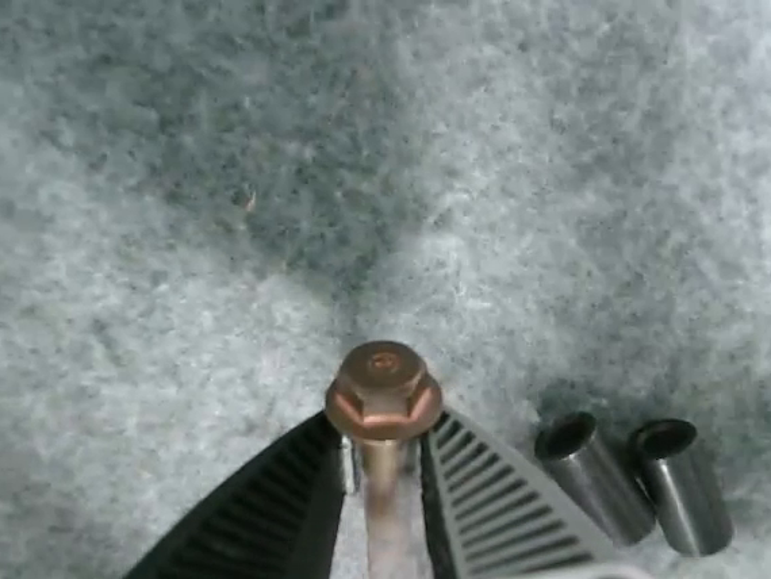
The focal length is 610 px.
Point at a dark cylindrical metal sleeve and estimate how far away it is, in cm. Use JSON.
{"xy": [572, 452], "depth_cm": 15.2}
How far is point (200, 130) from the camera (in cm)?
13.7
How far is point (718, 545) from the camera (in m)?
0.16
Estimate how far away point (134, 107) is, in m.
0.13
